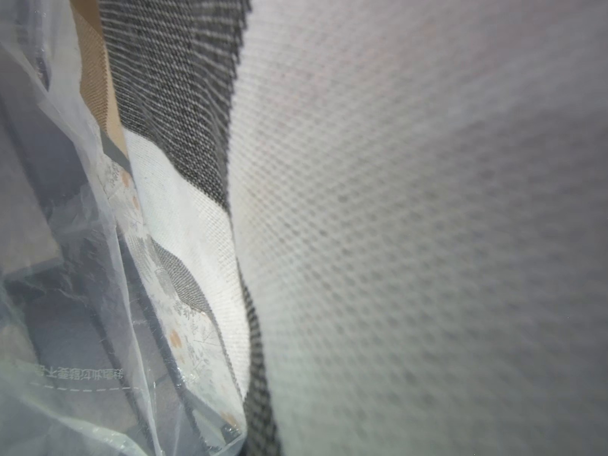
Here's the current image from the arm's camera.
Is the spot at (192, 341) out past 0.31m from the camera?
yes
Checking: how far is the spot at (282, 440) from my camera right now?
0.06m
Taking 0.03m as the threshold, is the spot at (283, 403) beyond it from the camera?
yes
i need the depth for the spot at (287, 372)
0.06m
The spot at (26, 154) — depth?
0.45m
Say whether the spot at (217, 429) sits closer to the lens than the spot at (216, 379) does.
no
